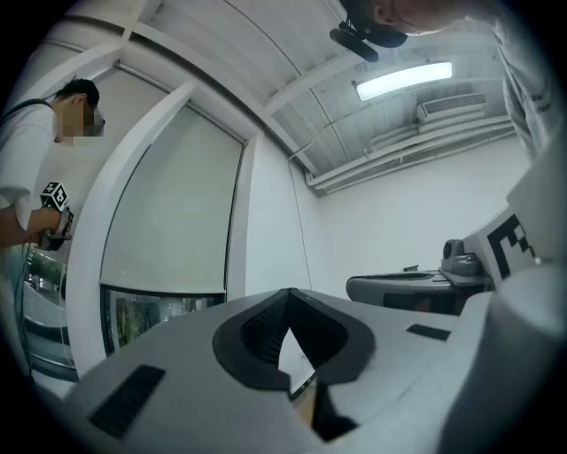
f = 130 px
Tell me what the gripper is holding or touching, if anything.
Nothing that can be seen
the point at (231, 309) further than 11 cm from cam
nope
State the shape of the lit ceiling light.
It is a long, narrow rectangle.
please estimate depth for the point at (314, 186)
Use centimeters.
207.8 cm
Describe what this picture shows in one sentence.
A fisheye view past a grey and black gripper shows a white room with tall covered windows, a person on the left holding a device with a black-and-white marker, and part of another person at the upper right.
Which one is less deep in the scene, the roller blind at (168, 213) or the point at (229, 295)?
the roller blind at (168, 213)
